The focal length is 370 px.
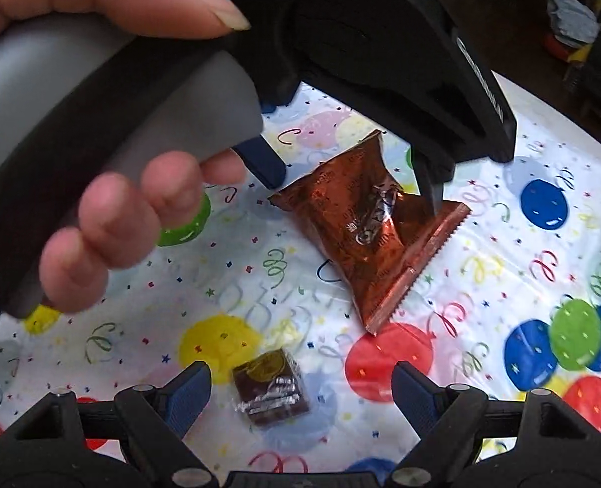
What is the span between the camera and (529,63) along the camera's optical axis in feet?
5.01

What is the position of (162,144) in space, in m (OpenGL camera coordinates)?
(-0.033, 0.024, -0.084)

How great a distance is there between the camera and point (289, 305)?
211 millimetres

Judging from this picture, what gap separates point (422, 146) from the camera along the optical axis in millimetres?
131

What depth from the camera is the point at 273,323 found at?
0.674ft

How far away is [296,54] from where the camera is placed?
104 mm

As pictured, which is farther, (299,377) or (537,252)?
(537,252)

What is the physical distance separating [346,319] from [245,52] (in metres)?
0.15

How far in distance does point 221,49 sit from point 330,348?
0.519 feet

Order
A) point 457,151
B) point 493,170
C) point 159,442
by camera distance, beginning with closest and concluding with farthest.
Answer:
point 159,442
point 457,151
point 493,170

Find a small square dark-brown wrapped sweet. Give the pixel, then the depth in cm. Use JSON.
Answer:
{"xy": [270, 387], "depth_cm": 16.5}

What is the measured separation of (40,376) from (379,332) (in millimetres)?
220

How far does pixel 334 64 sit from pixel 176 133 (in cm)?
5.2

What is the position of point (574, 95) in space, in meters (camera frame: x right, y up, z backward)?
(1.319, 0.762, -1.358)

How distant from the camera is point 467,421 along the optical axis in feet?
0.23

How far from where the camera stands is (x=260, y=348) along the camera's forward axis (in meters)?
0.20

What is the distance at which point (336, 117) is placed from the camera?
0.945 ft

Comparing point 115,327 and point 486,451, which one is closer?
point 486,451
